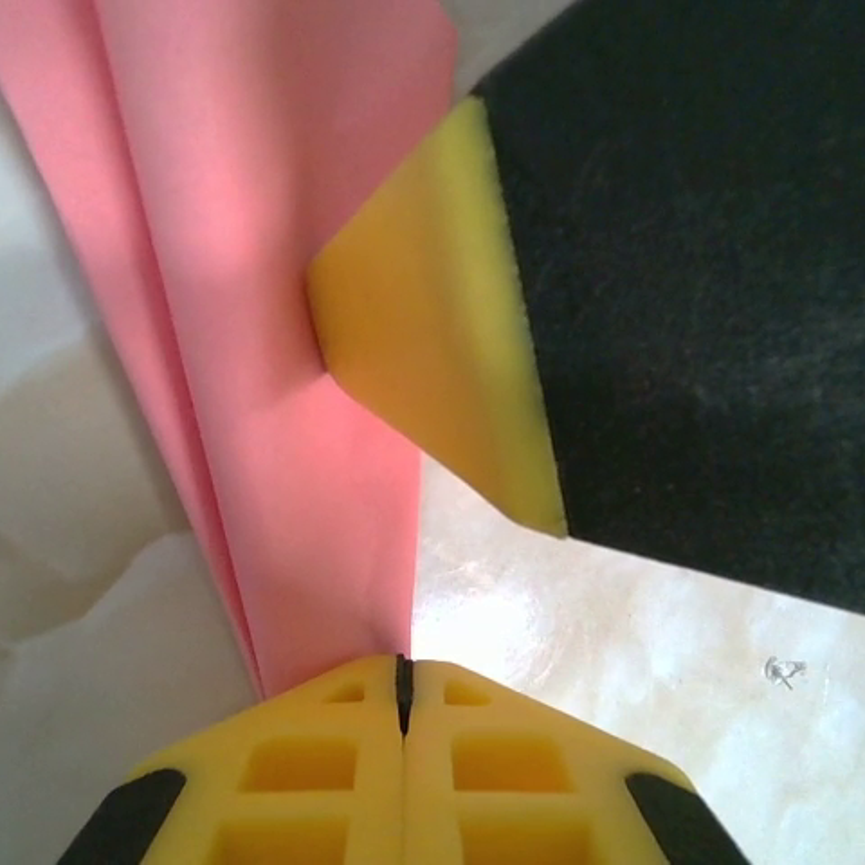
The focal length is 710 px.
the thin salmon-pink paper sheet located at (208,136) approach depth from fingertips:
0.015 m.
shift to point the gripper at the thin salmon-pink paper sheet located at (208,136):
Left by 0.022 m and up by 0.068 m.
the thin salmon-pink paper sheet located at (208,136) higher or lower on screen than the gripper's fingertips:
Higher.
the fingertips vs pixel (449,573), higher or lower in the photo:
Lower.
